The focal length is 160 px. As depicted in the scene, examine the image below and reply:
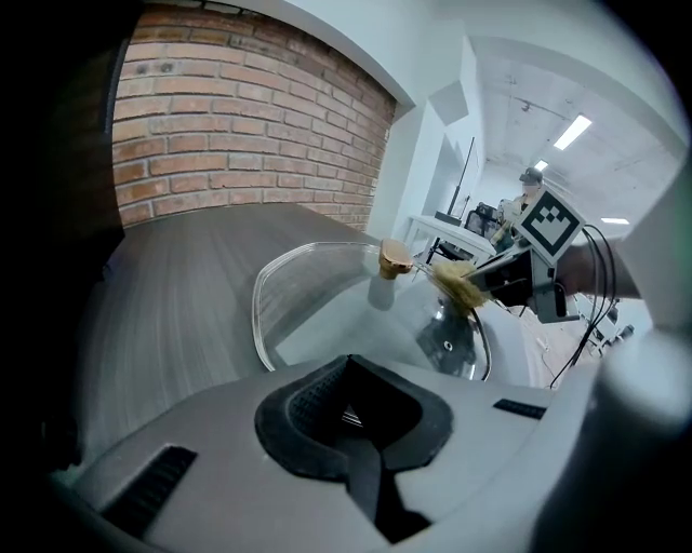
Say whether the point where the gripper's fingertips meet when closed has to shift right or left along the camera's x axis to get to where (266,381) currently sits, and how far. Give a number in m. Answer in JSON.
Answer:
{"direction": "left", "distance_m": 0.049}

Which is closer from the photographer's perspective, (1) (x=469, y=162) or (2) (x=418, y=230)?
(2) (x=418, y=230)

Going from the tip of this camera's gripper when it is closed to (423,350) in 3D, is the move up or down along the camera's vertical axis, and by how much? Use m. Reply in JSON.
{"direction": "down", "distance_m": 0.023}

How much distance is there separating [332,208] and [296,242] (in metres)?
0.580

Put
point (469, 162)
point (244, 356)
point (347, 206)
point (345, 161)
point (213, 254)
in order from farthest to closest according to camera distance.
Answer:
point (469, 162), point (347, 206), point (345, 161), point (213, 254), point (244, 356)

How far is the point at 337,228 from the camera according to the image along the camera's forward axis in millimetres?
438

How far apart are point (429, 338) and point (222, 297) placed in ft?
0.762

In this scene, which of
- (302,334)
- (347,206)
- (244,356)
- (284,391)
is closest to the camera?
(284,391)

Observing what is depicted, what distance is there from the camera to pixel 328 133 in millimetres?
570

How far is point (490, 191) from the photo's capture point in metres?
2.984

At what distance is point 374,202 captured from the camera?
3.378 ft

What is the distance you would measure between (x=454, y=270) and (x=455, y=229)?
3.667 feet

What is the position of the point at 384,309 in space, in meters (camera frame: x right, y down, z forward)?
(0.043, 0.041, 0.182)

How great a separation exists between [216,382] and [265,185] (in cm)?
62.9

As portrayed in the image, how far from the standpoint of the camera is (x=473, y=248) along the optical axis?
34.07 inches

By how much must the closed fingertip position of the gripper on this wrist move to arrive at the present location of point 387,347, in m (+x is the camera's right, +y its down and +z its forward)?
(0.030, 0.016, 0.035)

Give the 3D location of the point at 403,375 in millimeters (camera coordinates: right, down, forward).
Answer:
(30, 54, 77)

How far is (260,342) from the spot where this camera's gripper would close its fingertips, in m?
0.085

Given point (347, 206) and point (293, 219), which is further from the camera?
point (347, 206)

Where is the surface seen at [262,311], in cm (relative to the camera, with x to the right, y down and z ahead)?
(-8.7, 3.9, 15.5)

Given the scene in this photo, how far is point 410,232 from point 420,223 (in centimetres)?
10.4

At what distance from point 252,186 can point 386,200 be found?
0.778 meters

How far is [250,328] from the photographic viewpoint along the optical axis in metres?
0.137

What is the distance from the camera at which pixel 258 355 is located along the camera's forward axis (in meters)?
0.117

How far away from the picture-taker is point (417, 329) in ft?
0.524

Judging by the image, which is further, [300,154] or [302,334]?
[300,154]

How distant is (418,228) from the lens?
42.71 inches
